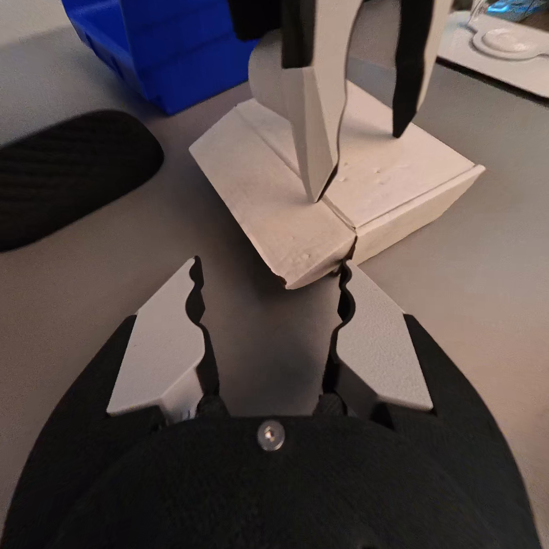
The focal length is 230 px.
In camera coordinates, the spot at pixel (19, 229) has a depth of 7 in.
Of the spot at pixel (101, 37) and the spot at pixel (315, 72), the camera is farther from the spot at pixel (101, 37).
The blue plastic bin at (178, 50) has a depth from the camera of 9 in.
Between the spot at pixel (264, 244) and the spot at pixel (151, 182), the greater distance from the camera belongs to the spot at pixel (151, 182).
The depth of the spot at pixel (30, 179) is 8 in.
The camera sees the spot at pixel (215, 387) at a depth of 6 in.
